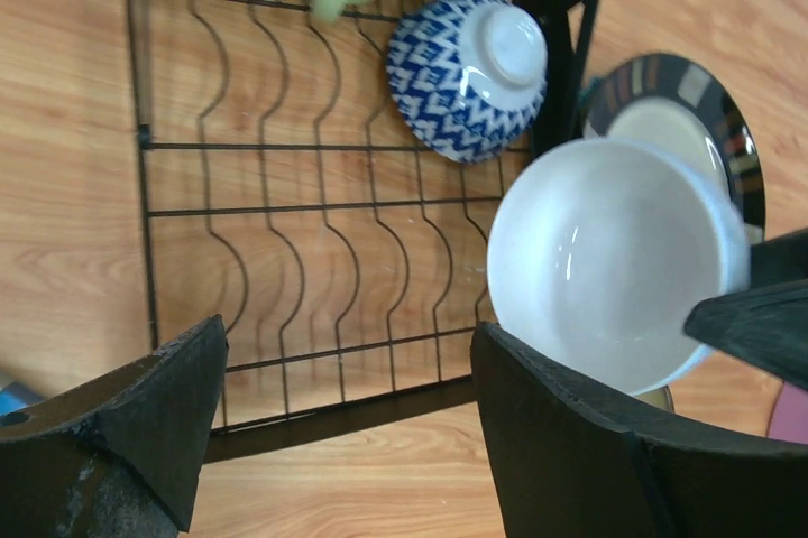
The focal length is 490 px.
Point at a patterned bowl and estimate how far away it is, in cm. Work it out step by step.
Position in the image: (468, 45)
Edges: (389, 81), (544, 81)
Span in pixels = 544 - 389 = 155 px
True span ~ 9.9 cm
Distance from the camera = focal length * true span / span in pixels = 490 * 9.9 / 155 = 31.3 cm
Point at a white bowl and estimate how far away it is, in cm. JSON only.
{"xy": [620, 243], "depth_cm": 21.4}
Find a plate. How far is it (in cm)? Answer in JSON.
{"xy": [663, 105], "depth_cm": 39.7}
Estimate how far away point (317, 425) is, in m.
0.30
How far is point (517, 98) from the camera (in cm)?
30.4
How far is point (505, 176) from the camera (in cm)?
38.5
